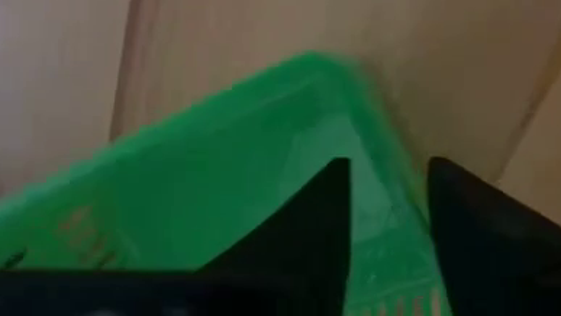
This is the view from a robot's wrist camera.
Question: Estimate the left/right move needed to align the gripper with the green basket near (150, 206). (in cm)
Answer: 8.5 cm to the left.

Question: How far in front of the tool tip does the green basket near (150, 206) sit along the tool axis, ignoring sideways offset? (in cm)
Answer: Around 5.4 cm to go.

